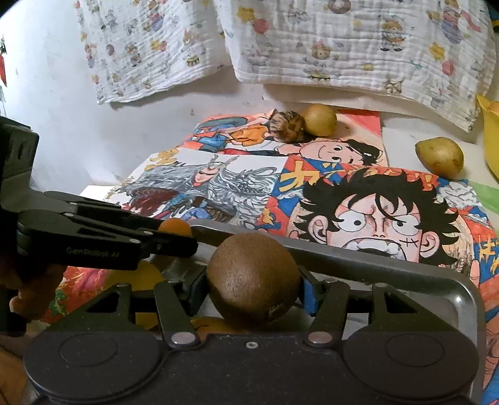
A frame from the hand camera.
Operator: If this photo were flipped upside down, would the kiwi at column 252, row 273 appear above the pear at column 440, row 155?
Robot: Yes.
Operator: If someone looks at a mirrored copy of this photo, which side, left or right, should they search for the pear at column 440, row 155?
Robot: Left.
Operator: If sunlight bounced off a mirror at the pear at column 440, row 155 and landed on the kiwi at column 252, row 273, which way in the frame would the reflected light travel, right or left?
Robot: Left.
